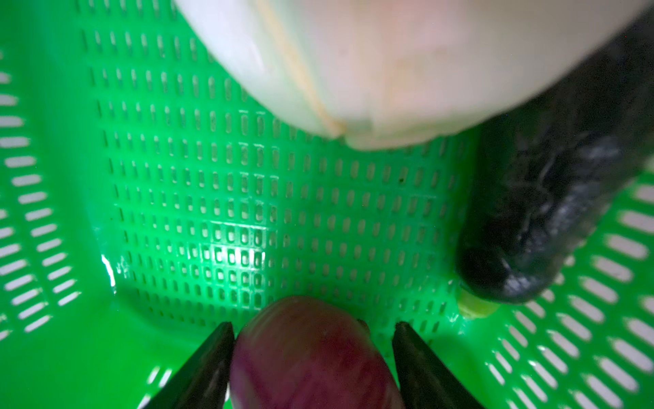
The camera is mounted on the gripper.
Must the end effector translate rightward to align with the dark eggplant at (564, 151)?
yes
Based on the wrist camera, what up or down move of the end effector aligns it with the dark eggplant at (564, 151) (cm)?
7.2 cm up
